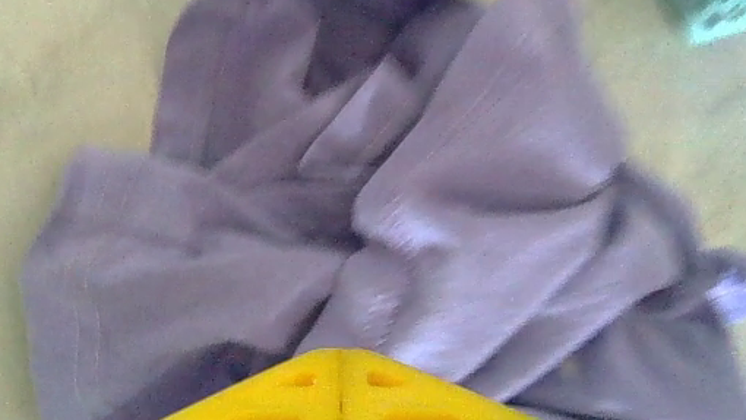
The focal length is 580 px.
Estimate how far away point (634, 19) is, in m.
0.387
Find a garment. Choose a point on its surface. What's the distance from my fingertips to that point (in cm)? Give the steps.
Where the fingertips would meet: at (341, 381), depth: about 9.3 cm
Garment: at (385, 169), depth: about 16.7 cm
Forward = object depth - fingertip depth = 16.7 - 9.3 = 7.4 cm
Right of the fingertips: about 1.3 cm
Down from the fingertips: about -3.4 cm
Distance = sqrt(forward^2 + right^2 + down^2) = sqrt(7.4^2 + 1.3^2 + (-3.4)^2) = 8.2 cm
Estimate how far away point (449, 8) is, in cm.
20.0
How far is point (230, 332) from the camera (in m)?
0.153
